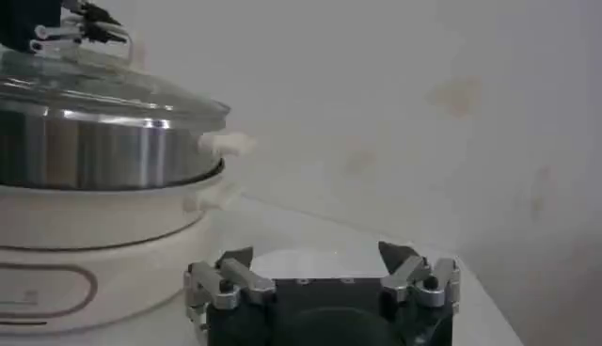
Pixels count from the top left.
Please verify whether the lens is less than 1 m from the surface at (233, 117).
Yes
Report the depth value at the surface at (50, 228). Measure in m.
0.243 m
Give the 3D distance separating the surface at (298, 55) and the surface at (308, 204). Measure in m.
0.318 m
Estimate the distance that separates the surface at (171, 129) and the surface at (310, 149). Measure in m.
0.412 m
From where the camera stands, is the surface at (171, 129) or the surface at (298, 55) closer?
The surface at (171, 129)
